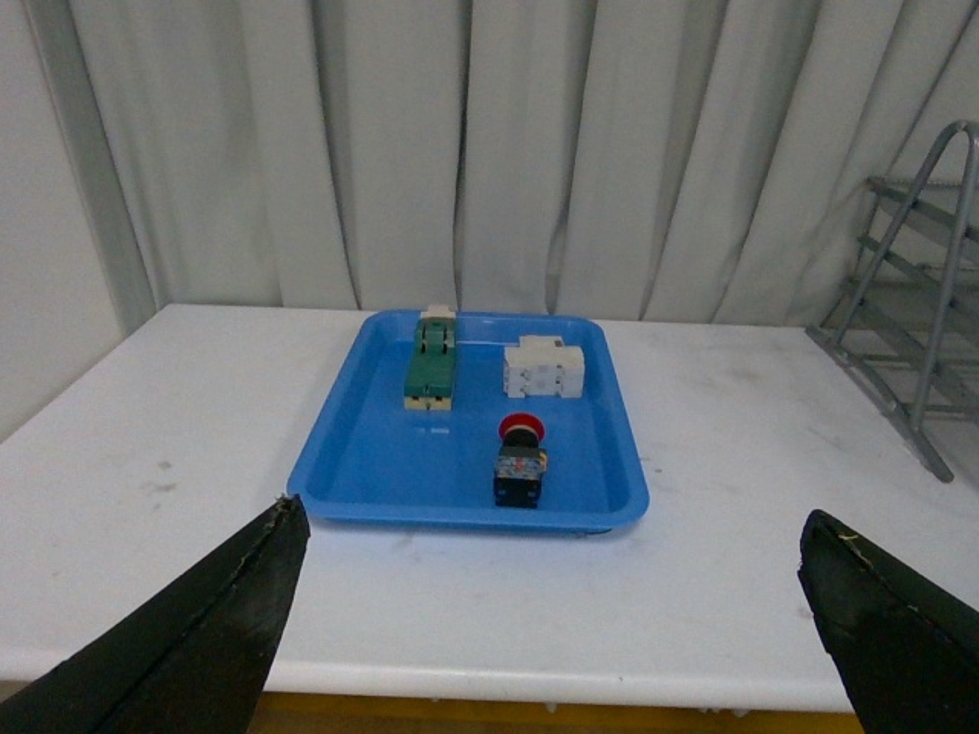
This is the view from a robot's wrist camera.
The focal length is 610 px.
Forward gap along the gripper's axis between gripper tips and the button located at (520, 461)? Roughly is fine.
Roughly 29cm.
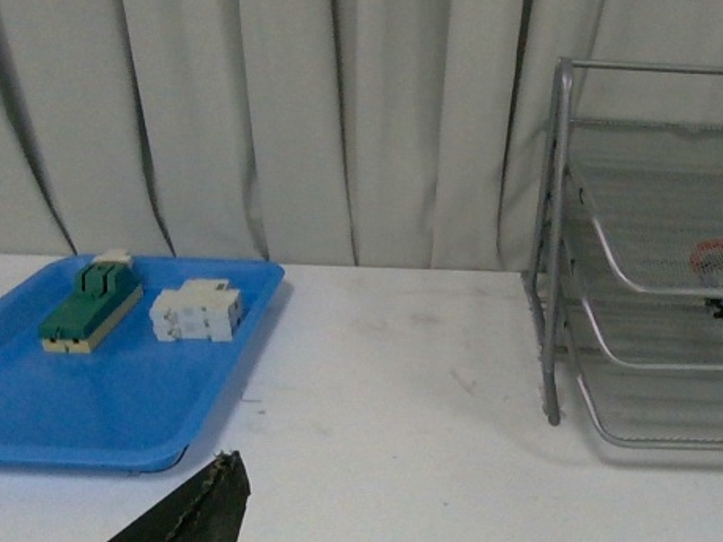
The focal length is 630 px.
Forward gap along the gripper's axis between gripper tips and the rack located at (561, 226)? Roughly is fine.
Roughly 42cm.
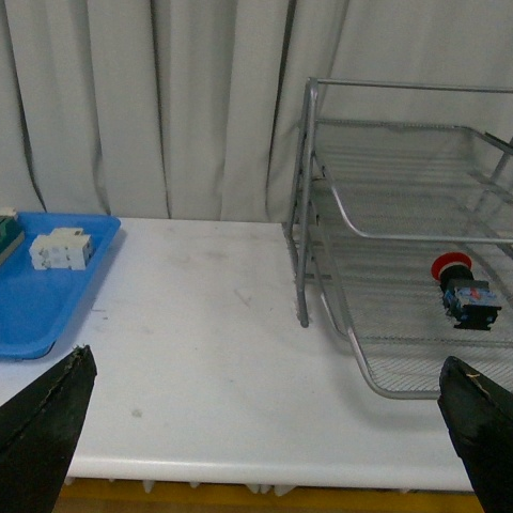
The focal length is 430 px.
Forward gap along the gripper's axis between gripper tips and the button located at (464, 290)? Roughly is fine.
Roughly 24cm.
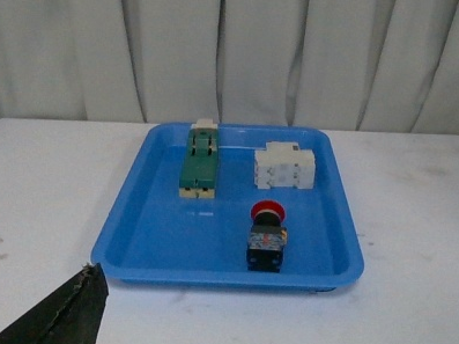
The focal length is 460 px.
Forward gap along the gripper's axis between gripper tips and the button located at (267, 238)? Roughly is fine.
Roughly 29cm.
